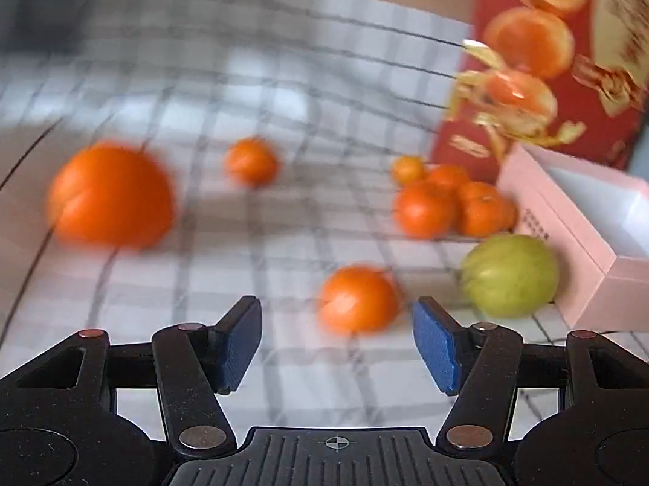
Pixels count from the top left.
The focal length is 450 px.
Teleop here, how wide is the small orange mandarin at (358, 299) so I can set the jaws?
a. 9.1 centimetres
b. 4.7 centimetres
b. 4.7 centimetres
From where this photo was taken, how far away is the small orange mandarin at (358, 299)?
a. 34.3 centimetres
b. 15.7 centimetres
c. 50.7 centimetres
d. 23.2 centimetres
d. 23.2 centimetres
